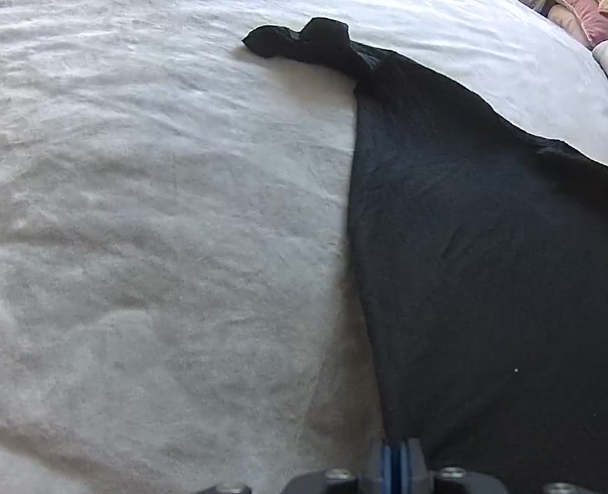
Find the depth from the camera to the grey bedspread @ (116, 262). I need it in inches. The camera sees the grey bedspread @ (116, 262) at a depth of 9.4 in.
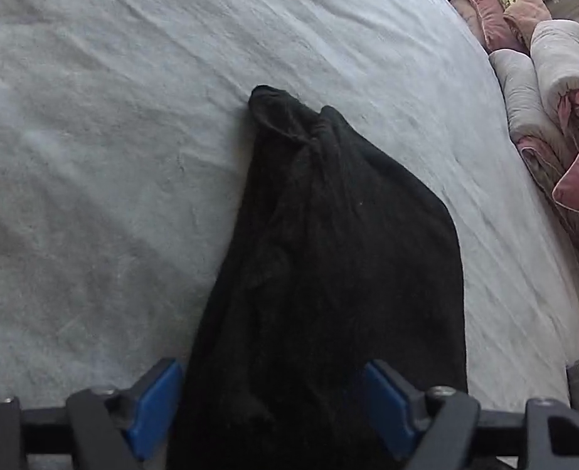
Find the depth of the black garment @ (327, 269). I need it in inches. The camera sees the black garment @ (327, 269) at a depth of 6.9 in.
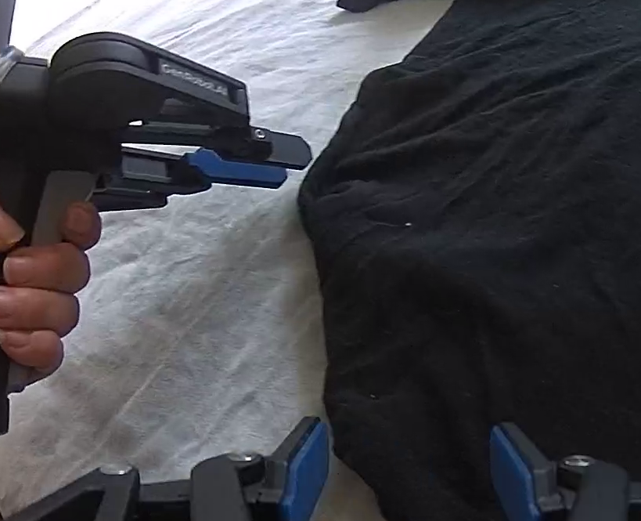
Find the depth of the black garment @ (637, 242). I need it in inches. The camera sees the black garment @ (637, 242) at a depth of 8.2 in.
